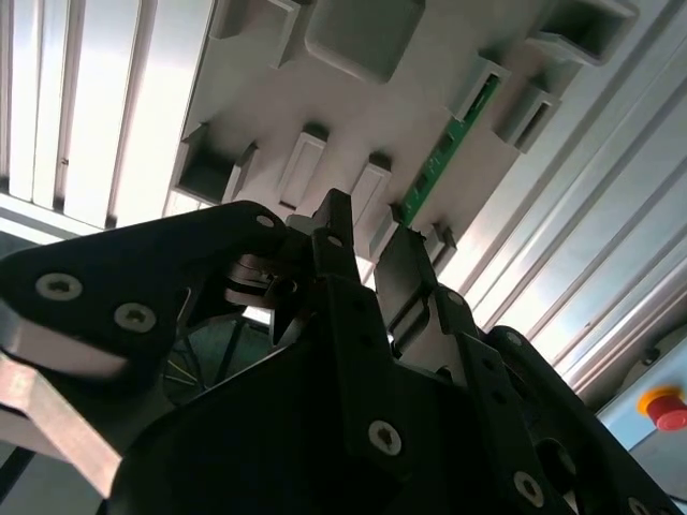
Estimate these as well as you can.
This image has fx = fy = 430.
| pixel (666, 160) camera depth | 28 cm |
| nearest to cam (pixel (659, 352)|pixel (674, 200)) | pixel (674, 200) |
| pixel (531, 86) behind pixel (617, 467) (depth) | 16 cm |
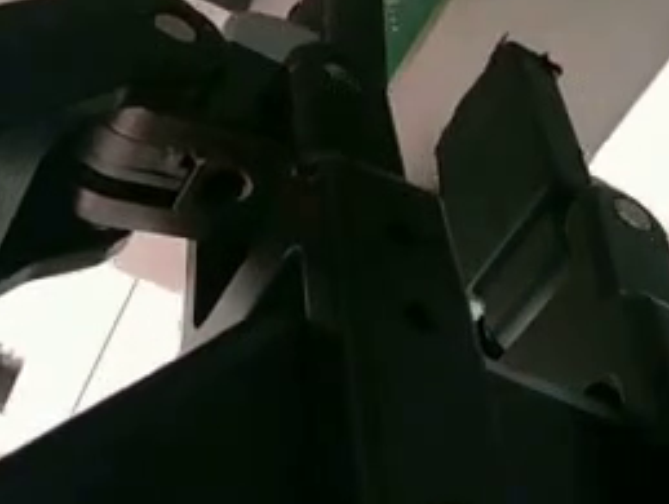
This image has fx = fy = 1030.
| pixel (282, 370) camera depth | 8 cm |
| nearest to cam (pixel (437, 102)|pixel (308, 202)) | pixel (308, 202) |
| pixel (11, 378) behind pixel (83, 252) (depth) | 15 cm |
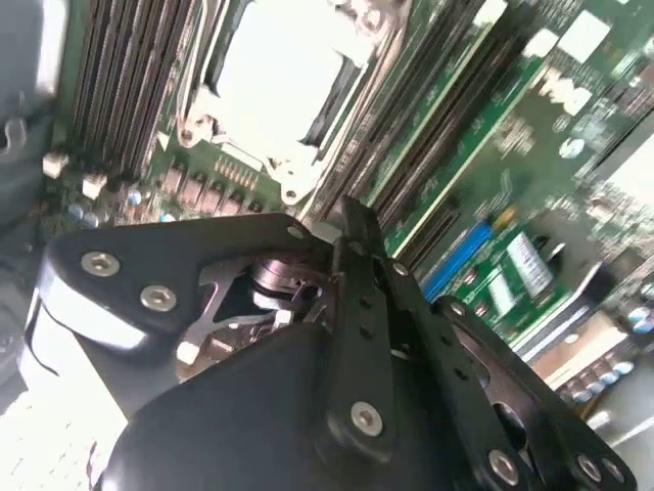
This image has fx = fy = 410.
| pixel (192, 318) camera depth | 8 cm |
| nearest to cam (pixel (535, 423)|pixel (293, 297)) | pixel (535, 423) |
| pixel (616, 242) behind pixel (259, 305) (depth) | 8 cm |
